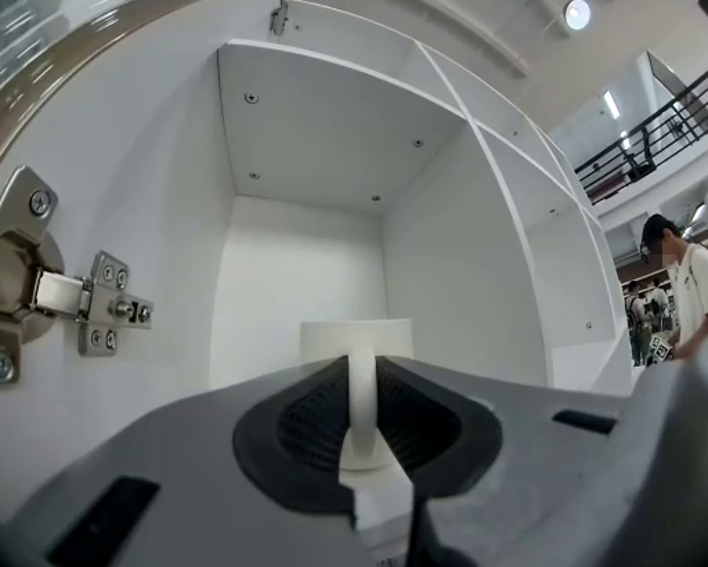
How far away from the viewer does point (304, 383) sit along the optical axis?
0.09 meters

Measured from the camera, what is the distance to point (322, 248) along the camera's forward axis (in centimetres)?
34.2

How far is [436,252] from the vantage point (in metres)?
0.25

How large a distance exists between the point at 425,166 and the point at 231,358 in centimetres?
38.3

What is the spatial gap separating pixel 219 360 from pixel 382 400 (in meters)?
0.25

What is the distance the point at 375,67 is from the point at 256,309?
1.778 ft

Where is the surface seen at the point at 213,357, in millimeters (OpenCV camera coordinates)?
(-191, 106, 253)

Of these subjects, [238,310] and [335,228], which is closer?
[238,310]

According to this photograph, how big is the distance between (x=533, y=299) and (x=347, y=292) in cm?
25.4

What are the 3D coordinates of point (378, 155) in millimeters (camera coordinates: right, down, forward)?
(32, -168, 243)

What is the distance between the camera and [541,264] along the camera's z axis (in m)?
0.41

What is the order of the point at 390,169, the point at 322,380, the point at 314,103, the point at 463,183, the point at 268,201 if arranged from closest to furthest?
1. the point at 322,380
2. the point at 314,103
3. the point at 463,183
4. the point at 390,169
5. the point at 268,201

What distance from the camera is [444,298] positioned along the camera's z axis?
0.23 metres

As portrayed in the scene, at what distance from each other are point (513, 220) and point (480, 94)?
50.1 cm

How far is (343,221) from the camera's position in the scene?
1.200ft

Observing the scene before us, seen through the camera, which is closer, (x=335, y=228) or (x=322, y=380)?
(x=322, y=380)

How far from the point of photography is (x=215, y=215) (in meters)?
0.23

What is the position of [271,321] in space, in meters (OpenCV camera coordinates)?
(-0.118, 0.056, 0.290)

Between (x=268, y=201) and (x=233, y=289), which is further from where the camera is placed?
(x=268, y=201)

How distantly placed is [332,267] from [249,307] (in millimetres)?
142

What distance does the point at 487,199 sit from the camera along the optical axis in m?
0.17

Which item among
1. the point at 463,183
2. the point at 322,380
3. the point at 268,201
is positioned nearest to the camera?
the point at 322,380

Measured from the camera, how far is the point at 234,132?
0.623 feet
